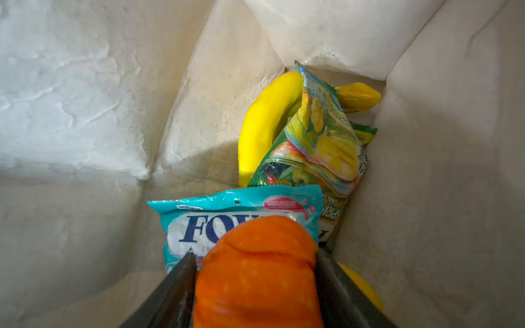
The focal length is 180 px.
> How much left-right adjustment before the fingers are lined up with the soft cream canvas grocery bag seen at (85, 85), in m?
0.087 m left, more or less.
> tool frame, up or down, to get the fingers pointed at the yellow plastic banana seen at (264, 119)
Go up.
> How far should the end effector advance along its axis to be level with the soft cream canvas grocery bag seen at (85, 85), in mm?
41 mm along the approach axis.
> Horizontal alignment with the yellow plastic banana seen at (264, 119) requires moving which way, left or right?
Looks like right.
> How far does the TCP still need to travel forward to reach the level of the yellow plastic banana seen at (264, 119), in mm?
104 mm in the pointing direction.
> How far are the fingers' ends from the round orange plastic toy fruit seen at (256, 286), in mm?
25 mm, roughly.
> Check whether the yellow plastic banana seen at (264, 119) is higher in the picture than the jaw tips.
Yes.
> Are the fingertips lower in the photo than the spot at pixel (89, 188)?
Yes.
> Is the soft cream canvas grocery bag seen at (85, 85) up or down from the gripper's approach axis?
You'd move up.
